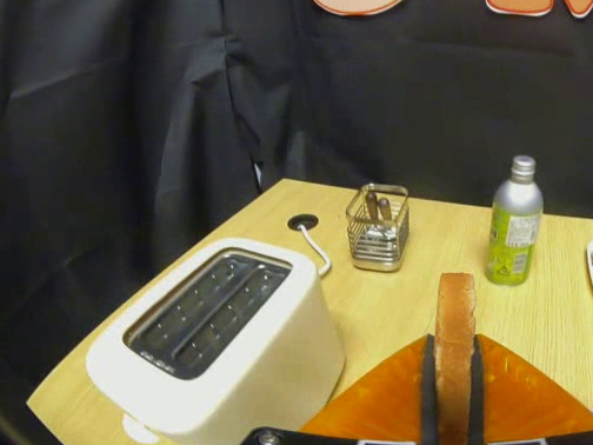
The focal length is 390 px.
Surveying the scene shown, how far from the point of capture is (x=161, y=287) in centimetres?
31.4

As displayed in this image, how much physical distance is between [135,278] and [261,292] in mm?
739

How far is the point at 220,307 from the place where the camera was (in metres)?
0.292

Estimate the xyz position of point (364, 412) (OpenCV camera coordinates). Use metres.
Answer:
(0.013, 0.061, 0.095)

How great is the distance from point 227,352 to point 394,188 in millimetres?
399

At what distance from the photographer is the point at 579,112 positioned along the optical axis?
51.4cm

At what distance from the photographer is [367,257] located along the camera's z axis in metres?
0.541

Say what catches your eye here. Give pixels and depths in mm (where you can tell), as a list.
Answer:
- white toaster (221, 343): 253 mm
- orange mat (532, 402): 82 mm
- wire basket (379, 225)
- green bottle (514, 227): 405 mm

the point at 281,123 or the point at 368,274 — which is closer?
the point at 368,274

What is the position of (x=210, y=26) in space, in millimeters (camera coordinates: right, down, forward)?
(-271, -537, 857)

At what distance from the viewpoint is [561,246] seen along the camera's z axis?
0.504 m

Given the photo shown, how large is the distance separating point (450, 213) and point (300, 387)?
48.4 centimetres

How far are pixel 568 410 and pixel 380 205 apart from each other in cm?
39.0

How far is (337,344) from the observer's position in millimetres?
359

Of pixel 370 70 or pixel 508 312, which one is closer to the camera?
pixel 508 312

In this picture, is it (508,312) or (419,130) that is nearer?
(508,312)

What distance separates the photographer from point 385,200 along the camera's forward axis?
1.460 ft

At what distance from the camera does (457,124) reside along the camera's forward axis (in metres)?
0.690
